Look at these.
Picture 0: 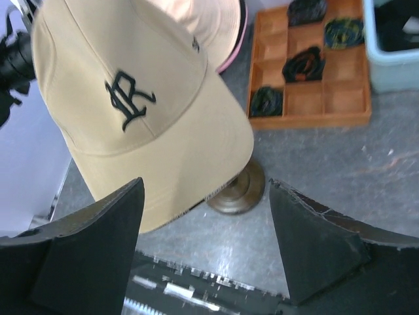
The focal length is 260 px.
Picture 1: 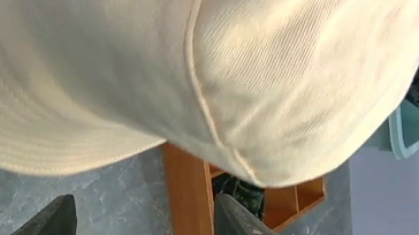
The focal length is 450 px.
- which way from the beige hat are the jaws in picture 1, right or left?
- Right.
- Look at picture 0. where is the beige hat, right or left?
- Left.
